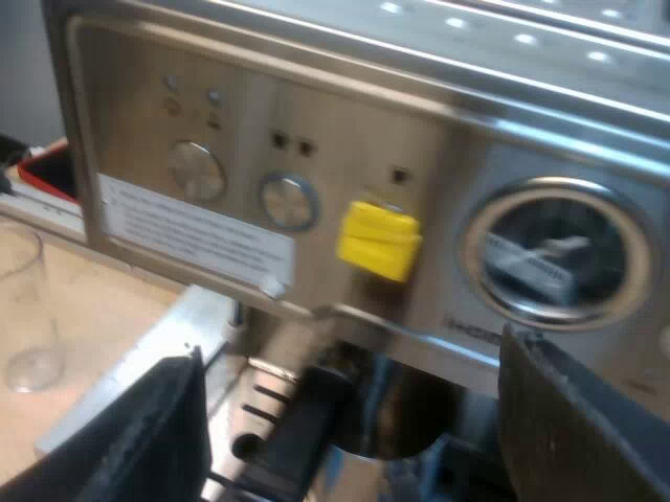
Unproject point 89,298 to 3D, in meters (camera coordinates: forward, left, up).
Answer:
(0.522, 0.206, -0.029)

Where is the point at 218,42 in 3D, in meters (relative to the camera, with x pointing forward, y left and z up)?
(0.166, 0.032, 0.057)

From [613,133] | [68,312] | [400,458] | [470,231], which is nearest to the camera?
[613,133]

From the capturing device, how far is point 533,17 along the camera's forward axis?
17.5cm

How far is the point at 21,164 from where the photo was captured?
63.2cm

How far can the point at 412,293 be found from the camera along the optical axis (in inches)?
7.54

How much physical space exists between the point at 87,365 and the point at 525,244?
389 mm

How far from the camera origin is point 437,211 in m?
0.17

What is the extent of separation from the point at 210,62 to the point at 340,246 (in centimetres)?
6.1

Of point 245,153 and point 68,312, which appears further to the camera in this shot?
point 68,312

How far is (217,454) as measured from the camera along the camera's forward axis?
36.5 centimetres

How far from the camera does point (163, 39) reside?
171 millimetres

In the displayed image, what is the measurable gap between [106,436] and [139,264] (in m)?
0.15

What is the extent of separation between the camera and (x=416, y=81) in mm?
152

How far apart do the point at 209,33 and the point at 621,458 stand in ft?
0.45

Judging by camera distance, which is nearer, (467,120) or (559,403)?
(559,403)

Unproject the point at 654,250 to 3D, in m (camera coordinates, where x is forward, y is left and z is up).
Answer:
(0.157, -0.075, 0.003)

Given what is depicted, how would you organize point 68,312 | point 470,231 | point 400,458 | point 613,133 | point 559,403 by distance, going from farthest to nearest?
point 68,312
point 400,458
point 470,231
point 613,133
point 559,403

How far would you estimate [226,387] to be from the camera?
0.40 metres

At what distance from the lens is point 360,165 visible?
0.17 metres

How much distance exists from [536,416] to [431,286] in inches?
3.37

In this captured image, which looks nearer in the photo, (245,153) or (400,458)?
(245,153)

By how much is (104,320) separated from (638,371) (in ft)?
1.39
